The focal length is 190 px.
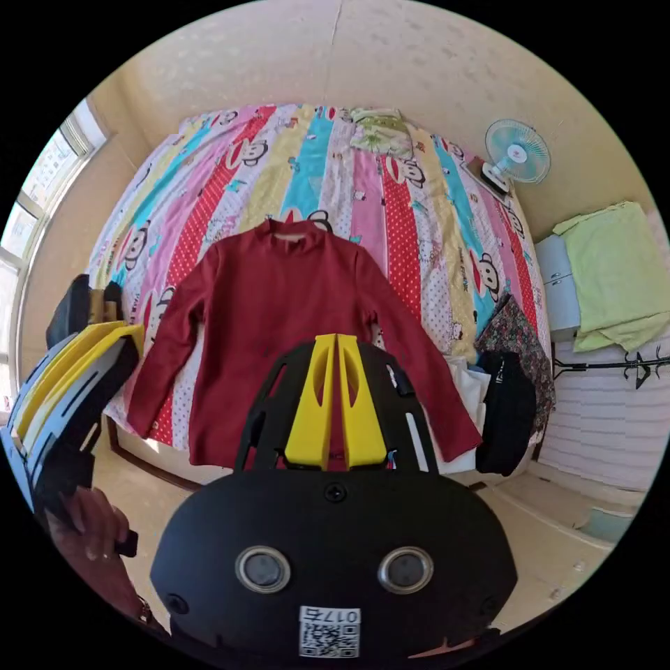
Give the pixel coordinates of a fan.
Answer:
(518, 159)

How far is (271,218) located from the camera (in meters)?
0.45

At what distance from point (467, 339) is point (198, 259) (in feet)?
2.53

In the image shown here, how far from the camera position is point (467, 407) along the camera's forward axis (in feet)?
1.29

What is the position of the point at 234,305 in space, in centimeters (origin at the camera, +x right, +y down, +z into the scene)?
(-22.8, -8.5, 40.6)

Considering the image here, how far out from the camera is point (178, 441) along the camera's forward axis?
35.7 cm

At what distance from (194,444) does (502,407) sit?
775 millimetres

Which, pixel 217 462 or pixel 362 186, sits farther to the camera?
pixel 362 186

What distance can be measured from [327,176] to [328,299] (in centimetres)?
43.2

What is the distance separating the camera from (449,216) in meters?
0.53

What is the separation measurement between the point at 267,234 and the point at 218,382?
38.0cm

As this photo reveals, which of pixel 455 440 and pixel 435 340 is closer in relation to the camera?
pixel 455 440

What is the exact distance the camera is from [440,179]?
0.55 meters

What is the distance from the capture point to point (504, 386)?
0.40 metres

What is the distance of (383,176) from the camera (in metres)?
0.52

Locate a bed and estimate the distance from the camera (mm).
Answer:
(419, 229), 499 mm

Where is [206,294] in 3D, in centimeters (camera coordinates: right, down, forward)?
(-29.1, -11.0, 38.1)

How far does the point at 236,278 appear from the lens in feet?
1.35
